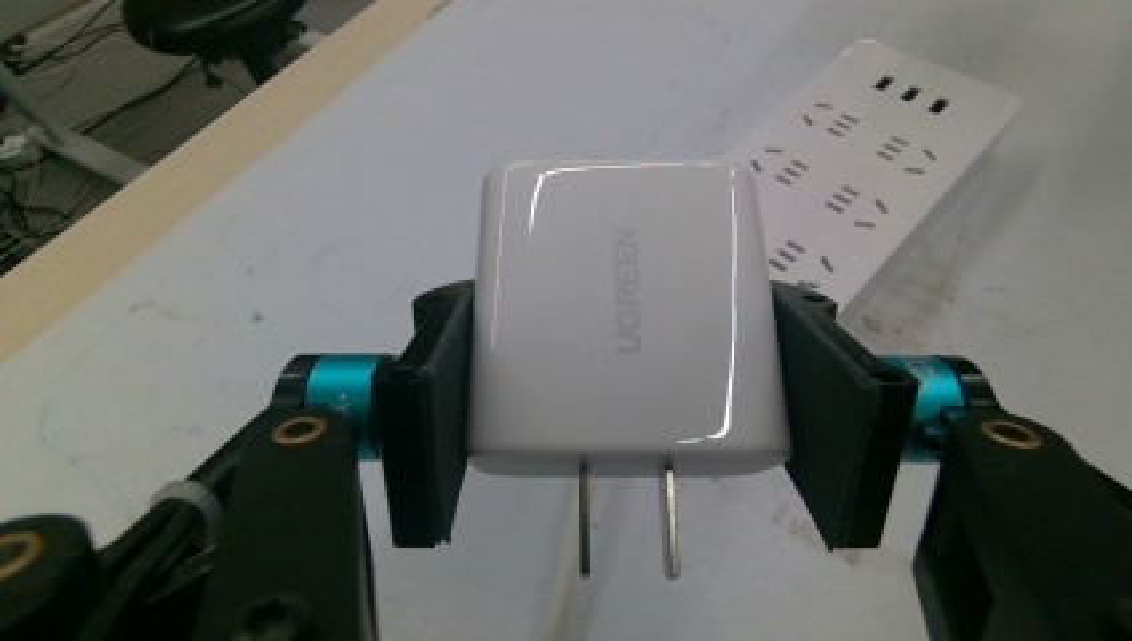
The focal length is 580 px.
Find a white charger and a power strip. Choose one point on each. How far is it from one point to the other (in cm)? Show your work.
White charger: pixel (626, 377), depth ≈ 9.6 cm
Power strip: pixel (858, 153), depth ≈ 26.4 cm
Difference in the image plane ≈ 15.2 cm
Depth difference = 26.4 - 9.6 = 16.8 cm
Distance = sqrt(difference in the image plane^2 + depth difference^2) = sqrt(15.2^2 + 16.8^2) = 22.7 cm
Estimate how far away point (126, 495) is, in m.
0.230
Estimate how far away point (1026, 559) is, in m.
0.053
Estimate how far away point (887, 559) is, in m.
0.192
